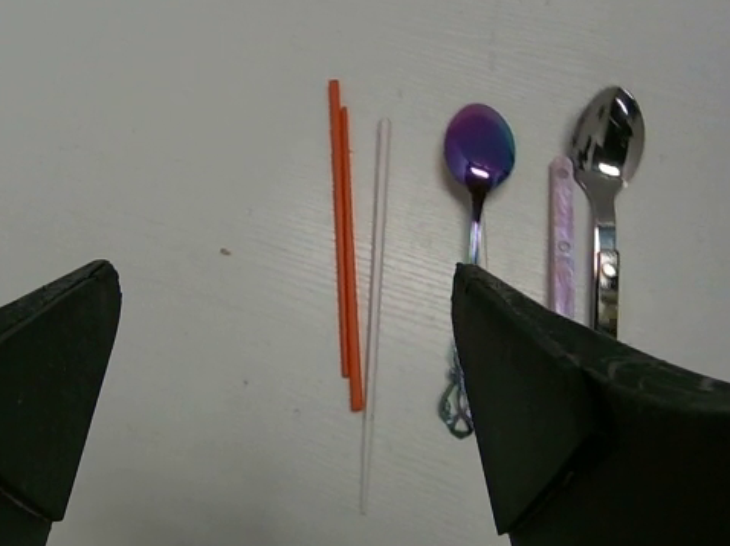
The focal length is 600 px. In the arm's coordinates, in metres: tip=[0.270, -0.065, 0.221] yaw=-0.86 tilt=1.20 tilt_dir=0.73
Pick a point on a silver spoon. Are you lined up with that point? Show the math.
Silver spoon: pixel (610, 133)
Spot straight below the gripper: (313, 350)
Gap right in the image ≈ 0.175 m
Gap up in the image ≈ 0.120 m
Image right, in the arm's axes = (cos(yaw), sin(yaw)) = (cos(-0.86), sin(-0.86)) = (0.652, -0.758)
Image up, in the arm's axes = (-sin(yaw), cos(yaw)) = (0.758, 0.652)
Move = gap right · image right + gap up · image up = 0.175 · (0.652, -0.758) + 0.120 · (0.758, 0.652) = (0.205, -0.054) m
New position = tip + move = (0.270, -0.065) + (0.205, -0.054) = (0.475, -0.119) m
Distance to move = √(0.205² + (-0.054)²) = 0.212 m
Lined up (within 0.02 m)? 0.212 ≥ 0.02, so no
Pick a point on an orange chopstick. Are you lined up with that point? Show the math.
Orange chopstick: pixel (335, 84)
Spot straight below the gripper: (313, 350)
Gap right in the image ≈ 0.015 m
Gap up in the image ≈ 0.169 m
Image right, in the arm's axes = (cos(yaw), sin(yaw)) = (cos(-0.86), sin(-0.86)) = (0.652, -0.758)
Image up, in the arm's axes = (-sin(yaw), cos(yaw)) = (0.758, 0.652)
Move = gap right · image right + gap up · image up = 0.015 · (0.652, -0.758) + 0.169 · (0.758, 0.652) = (0.138, 0.099) m
New position = tip + move = (0.270, -0.065) + (0.138, 0.099) = (0.408, 0.034) m
Distance to move = √(0.138² + 0.099²) = 0.170 m
Lined up (within 0.02 m)? 0.170 ≥ 0.02, so no
